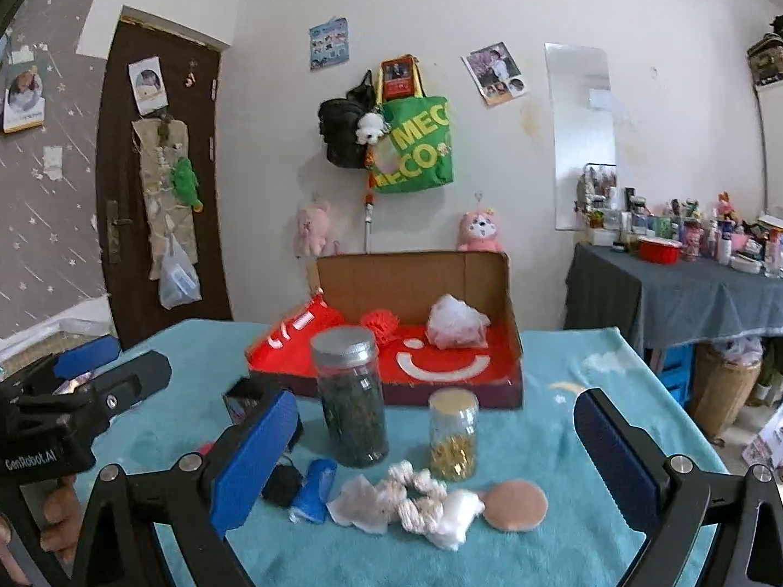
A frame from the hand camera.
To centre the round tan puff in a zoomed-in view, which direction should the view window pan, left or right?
Right.
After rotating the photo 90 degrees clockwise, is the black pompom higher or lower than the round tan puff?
Higher.
